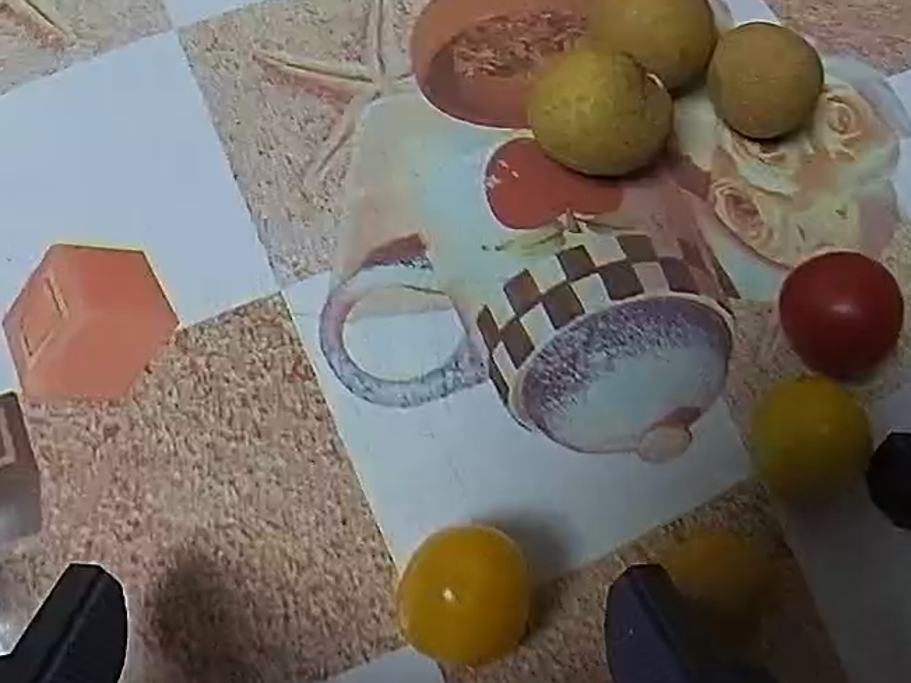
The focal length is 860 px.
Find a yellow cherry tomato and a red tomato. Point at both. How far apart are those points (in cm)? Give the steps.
Yellow cherry tomato: at (461, 592), depth: about 11.8 cm
Red tomato: at (841, 309), depth: about 13.5 cm
Gap across the image: about 8.1 cm
Depth gap = 13.5 - 11.8 = 1.7 cm
Distance = sqrt(gap across the image^2 + depth gap^2) = sqrt(8.1^2 + 1.7^2) = 8.3 cm
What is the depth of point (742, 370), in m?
0.149
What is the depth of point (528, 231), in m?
0.156
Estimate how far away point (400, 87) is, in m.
0.165
